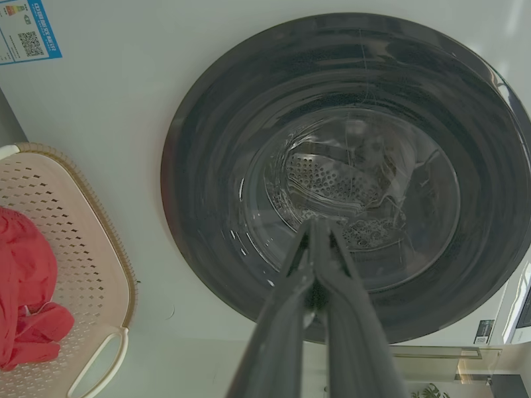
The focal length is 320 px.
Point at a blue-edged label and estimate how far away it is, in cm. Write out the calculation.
Pixel: (10, 20)
Opposite edges: (7, 0), (20, 61)
Size in pixels = √((20 - 7)² + (61 - 0)²) = 62 px
True size ≈ 6.8 cm
Depth = focal length × true size / size in pixels = 320 × 6.8 / 62 = 35.1 cm
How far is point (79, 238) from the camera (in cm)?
44.3
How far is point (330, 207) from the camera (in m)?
0.495
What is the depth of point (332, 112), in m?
0.387
